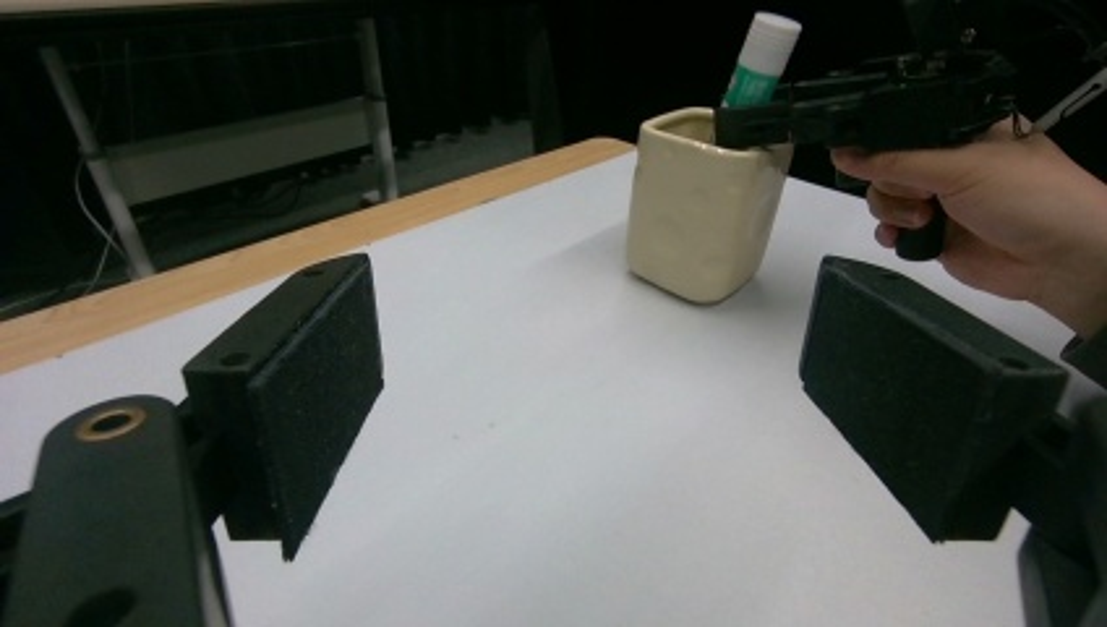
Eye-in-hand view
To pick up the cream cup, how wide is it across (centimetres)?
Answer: 9.3
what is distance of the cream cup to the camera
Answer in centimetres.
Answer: 34.1
